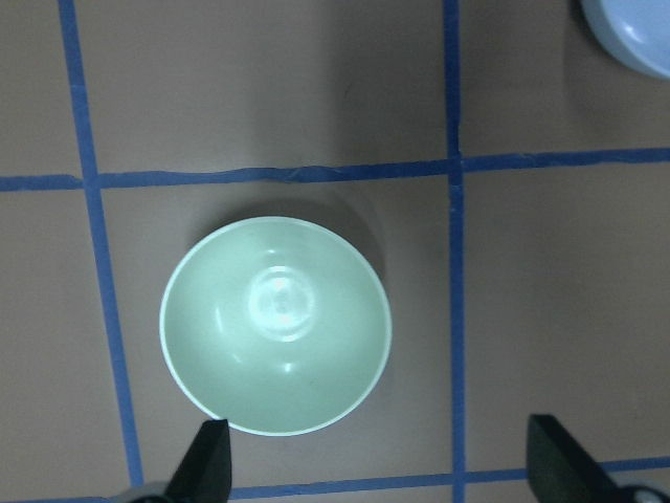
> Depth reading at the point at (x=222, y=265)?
31 cm
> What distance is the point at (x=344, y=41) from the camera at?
31 cm
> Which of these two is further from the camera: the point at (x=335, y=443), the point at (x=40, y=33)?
The point at (x=335, y=443)
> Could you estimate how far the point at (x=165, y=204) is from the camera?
32 cm
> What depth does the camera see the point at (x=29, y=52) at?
30 cm
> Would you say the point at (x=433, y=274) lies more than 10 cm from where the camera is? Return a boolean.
True
